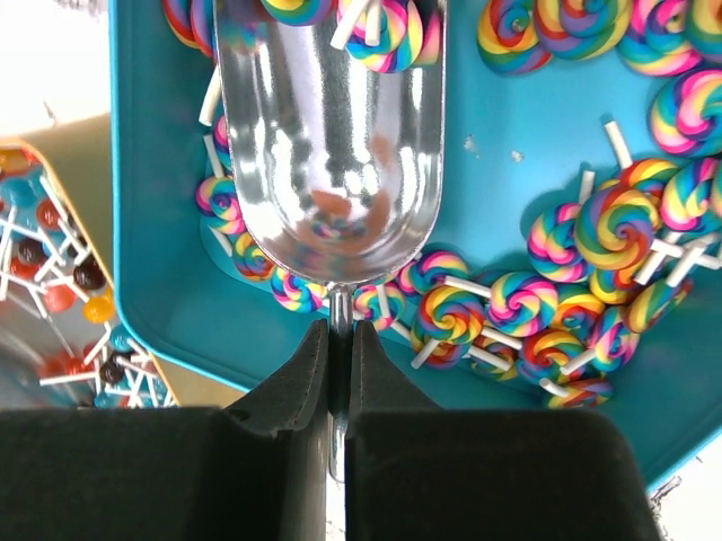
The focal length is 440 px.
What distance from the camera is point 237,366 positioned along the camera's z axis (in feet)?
0.510

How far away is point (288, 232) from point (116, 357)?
159 mm

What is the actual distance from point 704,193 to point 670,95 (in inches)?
1.19

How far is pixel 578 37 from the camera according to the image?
12.0 cm

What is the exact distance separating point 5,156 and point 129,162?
0.316 ft

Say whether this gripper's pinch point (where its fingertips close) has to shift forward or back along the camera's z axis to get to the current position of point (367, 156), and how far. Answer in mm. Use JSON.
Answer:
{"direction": "back", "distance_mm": 22}

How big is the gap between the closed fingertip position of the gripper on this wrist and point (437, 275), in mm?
41

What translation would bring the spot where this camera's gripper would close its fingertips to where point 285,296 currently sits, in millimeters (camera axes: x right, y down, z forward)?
(-25, -10, 30)

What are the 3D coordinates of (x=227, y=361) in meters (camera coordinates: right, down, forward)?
(-0.048, 0.031, 0.156)

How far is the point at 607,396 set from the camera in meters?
0.162

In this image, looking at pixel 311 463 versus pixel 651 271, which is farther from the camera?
pixel 651 271

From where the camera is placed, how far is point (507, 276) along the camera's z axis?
0.526 feet

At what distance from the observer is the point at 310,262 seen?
132mm

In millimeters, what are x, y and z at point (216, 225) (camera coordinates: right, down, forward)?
(-58, -19, 174)

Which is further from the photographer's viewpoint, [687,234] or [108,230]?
[108,230]

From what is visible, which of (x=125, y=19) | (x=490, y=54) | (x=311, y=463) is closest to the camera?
(x=311, y=463)

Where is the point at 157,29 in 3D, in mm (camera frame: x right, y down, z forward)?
(-54, -63, 114)

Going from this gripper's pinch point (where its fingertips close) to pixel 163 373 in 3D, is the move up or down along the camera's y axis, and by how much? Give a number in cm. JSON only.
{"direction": "down", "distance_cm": 2.0}

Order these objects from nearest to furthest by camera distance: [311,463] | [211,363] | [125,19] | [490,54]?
[311,463] < [125,19] < [490,54] < [211,363]

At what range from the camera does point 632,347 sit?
157 millimetres

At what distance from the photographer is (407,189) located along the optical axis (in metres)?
0.131

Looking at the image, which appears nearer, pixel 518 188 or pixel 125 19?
pixel 125 19

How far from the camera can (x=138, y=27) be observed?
0.352 feet

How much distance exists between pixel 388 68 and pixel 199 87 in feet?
0.221

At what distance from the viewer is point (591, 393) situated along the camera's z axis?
0.163m

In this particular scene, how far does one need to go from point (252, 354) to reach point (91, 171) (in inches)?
3.32

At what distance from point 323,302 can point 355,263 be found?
5.1 centimetres
